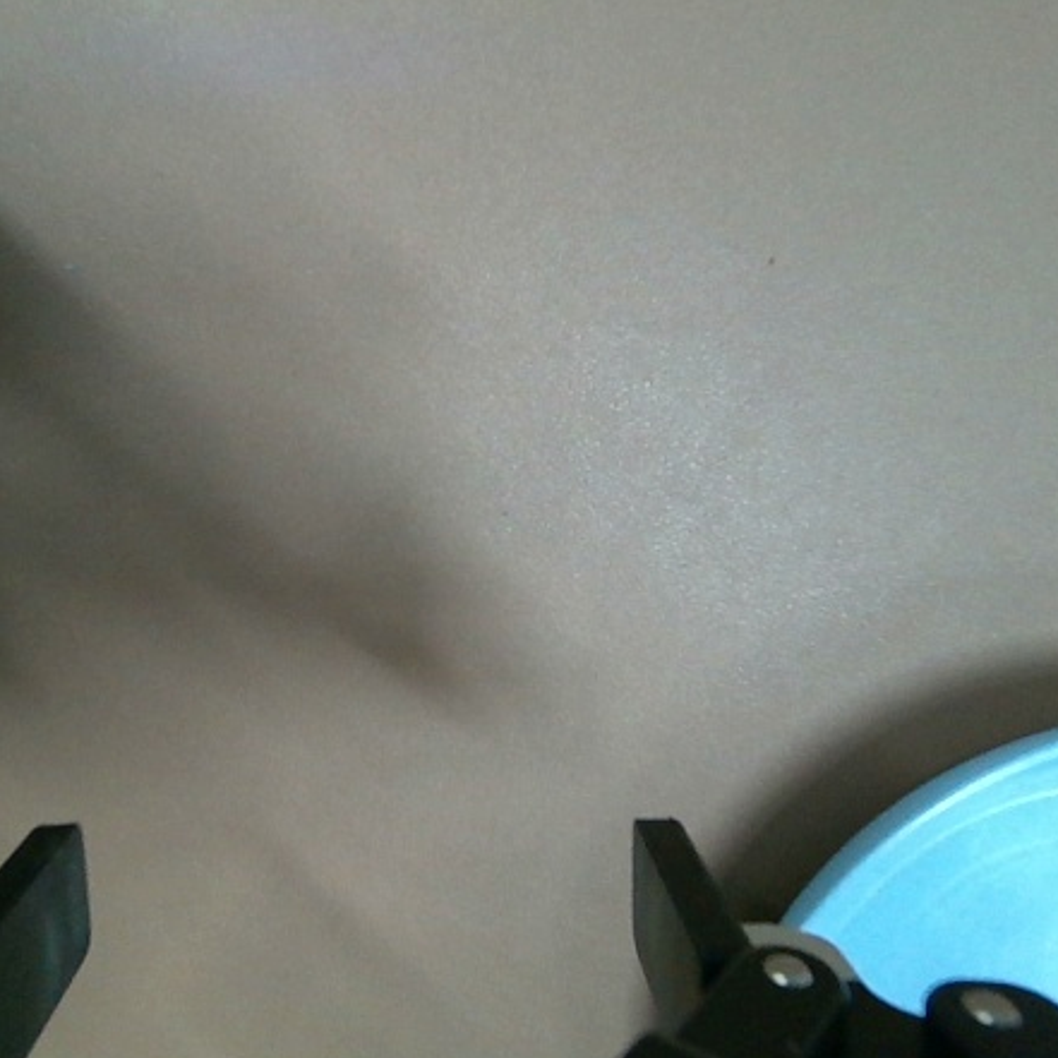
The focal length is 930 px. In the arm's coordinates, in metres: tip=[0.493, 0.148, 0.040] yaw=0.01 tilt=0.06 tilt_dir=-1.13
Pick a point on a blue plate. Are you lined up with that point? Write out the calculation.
Blue plate: pixel (1032, 867)
Going straight down, the gripper lands at: (367, 729)
Offset right in the image ≈ 0.152 m
Offset up in the image ≈ -0.036 m
Image right, in the arm's axes = (cos(yaw), sin(yaw)) = (cos(0.01), sin(0.01)) = (1.000, 0.010)
Image up, in the arm's axes = (-sin(yaw), cos(yaw)) = (-0.010, 1.000)
Move = offset right × image right + offset up × image up = 0.152 × (1.000, 0.010) + (-0.036) × (-0.010, 1.000) = (0.152, -0.034) m
Goal = tip + move = (0.493, 0.148) + (0.152, -0.034) = (0.645, 0.114) m
Length of the move = √(0.152² + (-0.034)²) = 0.156 m
Lined up (within 0.02 m)? 0.156 ≥ 0.02, so no
